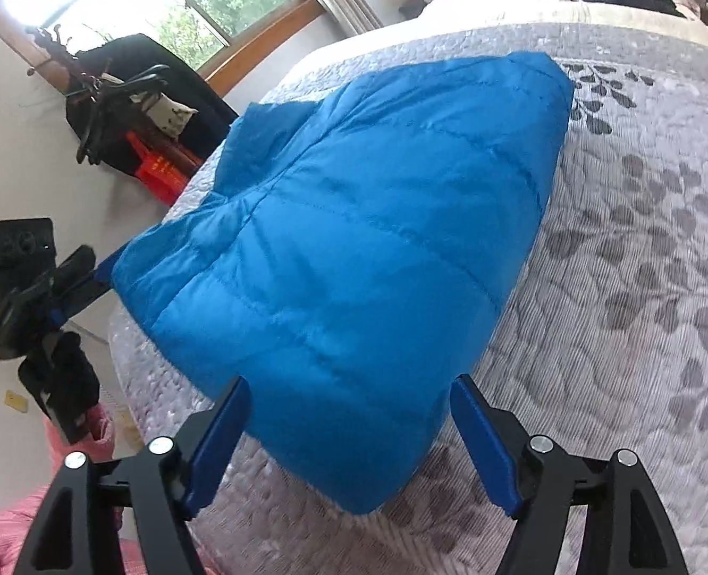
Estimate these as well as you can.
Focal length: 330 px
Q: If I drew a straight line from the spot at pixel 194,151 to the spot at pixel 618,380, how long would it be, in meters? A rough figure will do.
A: 1.52 meters
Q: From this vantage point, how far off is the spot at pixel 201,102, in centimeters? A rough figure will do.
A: 108 centimeters
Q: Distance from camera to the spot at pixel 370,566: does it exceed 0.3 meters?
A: no
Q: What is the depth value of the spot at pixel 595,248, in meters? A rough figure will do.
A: 0.18 meters
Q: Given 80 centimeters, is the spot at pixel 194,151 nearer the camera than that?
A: no
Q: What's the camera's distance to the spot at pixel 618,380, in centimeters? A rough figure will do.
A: 14 centimeters
